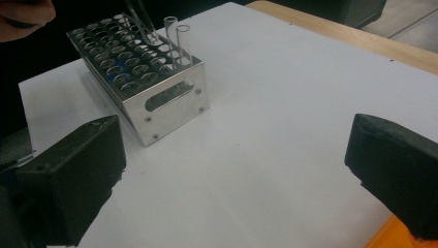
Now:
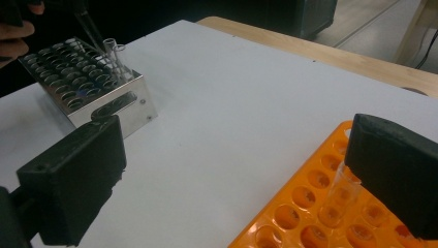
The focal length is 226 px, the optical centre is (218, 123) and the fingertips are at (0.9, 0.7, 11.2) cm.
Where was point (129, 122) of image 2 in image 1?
[181, 113]
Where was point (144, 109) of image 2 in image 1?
[198, 99]
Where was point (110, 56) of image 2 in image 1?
[166, 37]
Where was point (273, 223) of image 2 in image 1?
out of view
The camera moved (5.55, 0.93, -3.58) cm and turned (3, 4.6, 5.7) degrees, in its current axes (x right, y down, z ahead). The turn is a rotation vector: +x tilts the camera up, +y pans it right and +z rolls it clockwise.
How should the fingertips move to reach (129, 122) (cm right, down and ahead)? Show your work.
Same point in image 1: (181, 113)
Lens distortion: small
Without the rotation = (181, 113) rotated by (-3, -4.6, -5.7) degrees = (162, 129)
Disparity in x = 162 − 129 = 33 px
Pixels from centre = 162 − 218 = -56 px
Depth = (focal length × move right − pixels from centre × move ahead) ÷ disparity = (226 × 5.55 − (-56) × (-3.58)) ÷ 33 = (1254.3 − 200.48) ÷ 33 = 1053.82 ÷ 33 = 31.9 cm
Right of the camera = (x − centre x) × depth ÷ focal length = (129 − 218) × 31.9 ÷ 226 = -12.6 cm
Down from the camera = (y − centre y) × depth ÷ focal length = (122 − 123) × 31.9 ÷ 226 = -0.1 cm
From the fingertips = (right, down, depth) − fingertips = (-12.6, -0.1, 31.9) − (0.9, 0.7, 11.2) = (-13.5, -0.8, 20.7) cm
Would the fingertips close on that exact spot? no
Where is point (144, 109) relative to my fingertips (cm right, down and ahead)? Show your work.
Same point in image 1: (198, 99)
Lens distortion: small
Without the rotation = (198, 99) rotated by (-3, -4.6, -5.7) degrees = (178, 114)
Disparity in x = 178 − 144 = 34 px
Pixels from centre = 178 − 218 = -40 px
Depth = (focal length × move right − pixels from centre × move ahead) ÷ disparity = (226 × 5.55 − (-40) × (-3.58)) ÷ 34 = (1254.3 − 143.2) ÷ 34 = 1111.1 ÷ 34 = 32.7 cm
Right of the camera ≈ -10.8 cm
Down from the camera ≈ -2.2 cm
From the fingertips = (right, down, depth) − fingertips = (-10.8, -2.2, 32.7) − (0.9, 0.7, 11.2) = (-11.7, -2.9, 21.5) cm
Would the fingertips close on that exact spot? no
